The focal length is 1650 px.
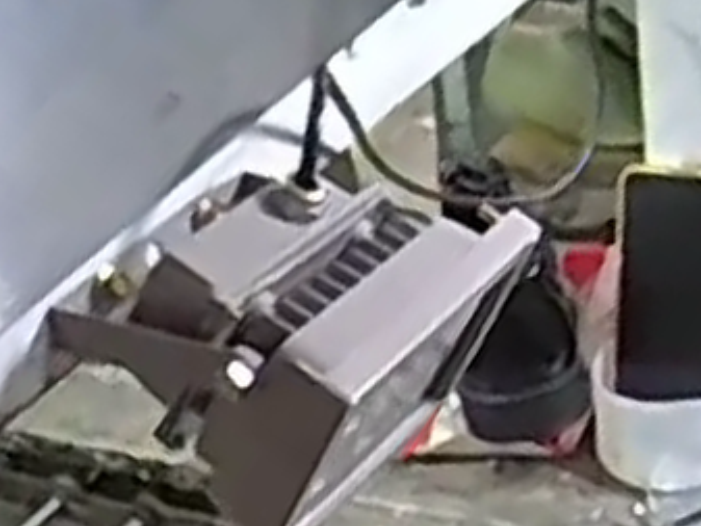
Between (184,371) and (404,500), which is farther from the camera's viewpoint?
(404,500)

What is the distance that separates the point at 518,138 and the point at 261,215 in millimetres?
1205

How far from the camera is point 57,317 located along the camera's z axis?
18.73 inches

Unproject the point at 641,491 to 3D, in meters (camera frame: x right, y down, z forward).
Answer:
(0.158, 0.124, 0.881)

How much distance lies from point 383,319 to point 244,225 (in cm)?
5.2

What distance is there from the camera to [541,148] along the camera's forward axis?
165.6 centimetres

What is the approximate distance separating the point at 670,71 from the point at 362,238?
415 millimetres

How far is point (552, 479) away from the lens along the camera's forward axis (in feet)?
3.005

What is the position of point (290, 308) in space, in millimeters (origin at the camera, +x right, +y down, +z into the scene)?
(-17, 13, 455)

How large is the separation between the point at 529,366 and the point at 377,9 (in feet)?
0.978

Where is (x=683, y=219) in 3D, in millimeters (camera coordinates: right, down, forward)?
(188, -25, 922)

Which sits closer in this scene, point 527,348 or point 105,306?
point 105,306

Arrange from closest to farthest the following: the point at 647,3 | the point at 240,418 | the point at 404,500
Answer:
the point at 240,418
the point at 647,3
the point at 404,500

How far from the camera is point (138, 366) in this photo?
462 mm

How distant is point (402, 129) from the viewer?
2.381 feet

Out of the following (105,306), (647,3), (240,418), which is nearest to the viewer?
(240,418)

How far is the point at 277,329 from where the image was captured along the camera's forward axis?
0.443m

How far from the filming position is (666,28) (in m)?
0.848

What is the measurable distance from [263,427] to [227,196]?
0.400ft

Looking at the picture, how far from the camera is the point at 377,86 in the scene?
0.643 metres

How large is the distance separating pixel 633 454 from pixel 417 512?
0.418 ft

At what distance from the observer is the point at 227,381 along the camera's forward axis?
44.3 centimetres
